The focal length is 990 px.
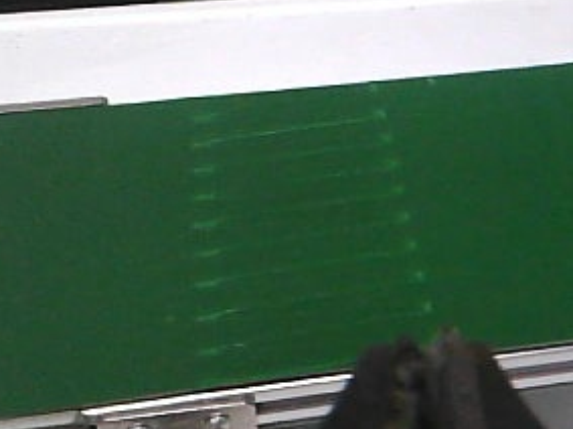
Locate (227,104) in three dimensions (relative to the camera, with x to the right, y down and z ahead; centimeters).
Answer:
(-2.4, -4.6, 42.2)

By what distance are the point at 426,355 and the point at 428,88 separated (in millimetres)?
313

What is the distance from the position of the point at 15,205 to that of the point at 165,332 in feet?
0.287

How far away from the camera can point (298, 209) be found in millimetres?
378

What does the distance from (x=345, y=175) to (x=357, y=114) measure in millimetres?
37

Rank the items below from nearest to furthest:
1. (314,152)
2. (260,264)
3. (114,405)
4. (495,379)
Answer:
(495,379)
(114,405)
(260,264)
(314,152)

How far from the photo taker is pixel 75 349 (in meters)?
0.341

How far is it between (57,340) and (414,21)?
31.3 centimetres

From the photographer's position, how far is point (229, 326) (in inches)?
13.47

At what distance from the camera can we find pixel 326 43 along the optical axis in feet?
1.843

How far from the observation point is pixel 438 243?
360mm

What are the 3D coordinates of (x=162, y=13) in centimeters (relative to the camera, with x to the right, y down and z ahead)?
(-7.1, -11.7, 58.9)

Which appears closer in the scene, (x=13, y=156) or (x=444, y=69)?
(x=13, y=156)

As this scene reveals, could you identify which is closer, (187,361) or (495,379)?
(495,379)

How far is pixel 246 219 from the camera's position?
0.376 metres

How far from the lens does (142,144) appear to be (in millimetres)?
409

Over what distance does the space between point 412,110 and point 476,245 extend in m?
0.079

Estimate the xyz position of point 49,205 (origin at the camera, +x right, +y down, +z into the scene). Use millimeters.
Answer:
(-87, -4, 388)

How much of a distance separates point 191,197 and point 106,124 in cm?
5.7

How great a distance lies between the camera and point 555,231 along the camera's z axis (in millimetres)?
360

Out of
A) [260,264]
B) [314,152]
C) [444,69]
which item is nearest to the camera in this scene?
[260,264]

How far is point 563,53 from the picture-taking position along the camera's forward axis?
0.543m

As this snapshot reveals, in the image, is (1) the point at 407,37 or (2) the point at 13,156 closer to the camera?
(2) the point at 13,156
